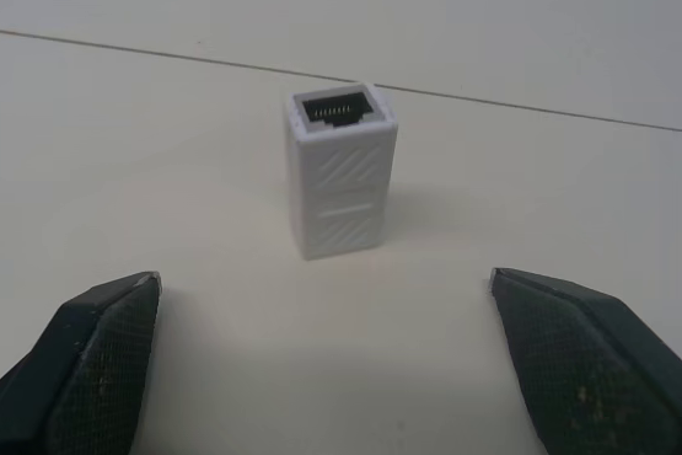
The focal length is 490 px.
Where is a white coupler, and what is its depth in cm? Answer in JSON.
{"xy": [341, 169], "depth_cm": 9.5}
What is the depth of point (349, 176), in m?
0.097
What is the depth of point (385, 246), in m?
0.115
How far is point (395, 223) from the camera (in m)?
0.120
